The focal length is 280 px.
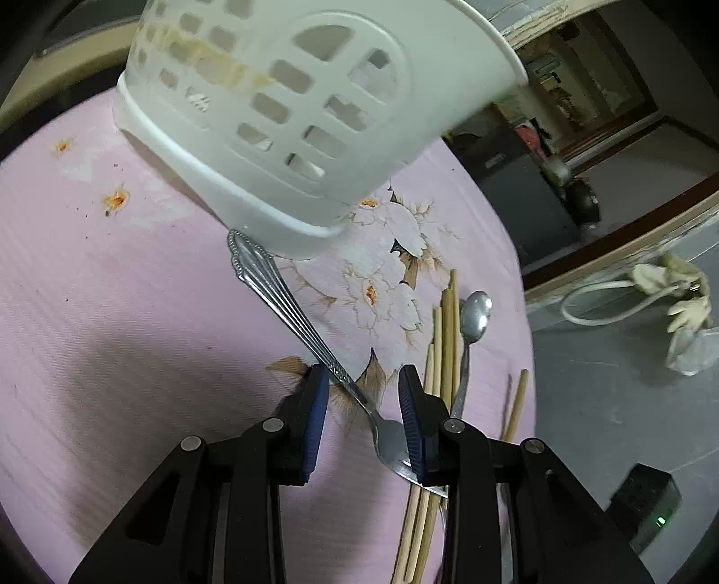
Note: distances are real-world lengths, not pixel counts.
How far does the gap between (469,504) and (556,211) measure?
122.7cm

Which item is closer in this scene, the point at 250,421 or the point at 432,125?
the point at 432,125

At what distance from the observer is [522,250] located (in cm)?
109.0

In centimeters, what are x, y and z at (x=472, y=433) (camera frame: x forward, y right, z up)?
(7.4, 3.5, -4.0)

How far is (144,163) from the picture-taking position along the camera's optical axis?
0.103 meters

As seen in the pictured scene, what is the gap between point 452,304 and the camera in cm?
21.8

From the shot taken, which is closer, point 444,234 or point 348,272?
point 348,272

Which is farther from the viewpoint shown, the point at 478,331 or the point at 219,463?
the point at 478,331

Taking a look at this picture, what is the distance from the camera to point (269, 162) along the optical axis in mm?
94

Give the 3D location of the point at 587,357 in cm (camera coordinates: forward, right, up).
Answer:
(62.1, 69.2, -16.7)

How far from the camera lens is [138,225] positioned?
0.096 metres

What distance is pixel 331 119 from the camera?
0.256ft

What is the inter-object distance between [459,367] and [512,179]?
0.982 m

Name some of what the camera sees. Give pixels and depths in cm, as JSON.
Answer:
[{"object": "fork", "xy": [287, 306], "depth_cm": 12.9}]

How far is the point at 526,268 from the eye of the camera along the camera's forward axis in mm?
1136

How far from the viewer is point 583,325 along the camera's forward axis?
0.694m

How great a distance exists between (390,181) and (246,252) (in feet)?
0.551
